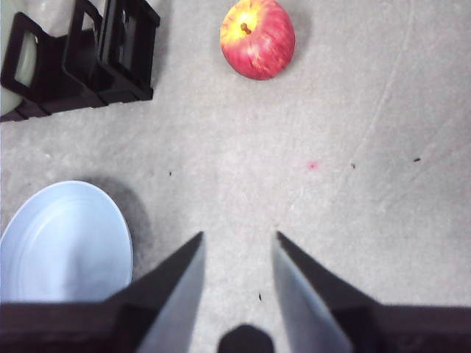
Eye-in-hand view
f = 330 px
Using clock directions with 12 straight ahead, is the plate located at (62, 243) nearer 9 o'clock or 3 o'clock for someone behind the camera facing the same way?
Answer: 9 o'clock.
After exchanging the two side halves of this picture, would the right half contain the part of the plate located at (62, 243)?
Answer: Yes.
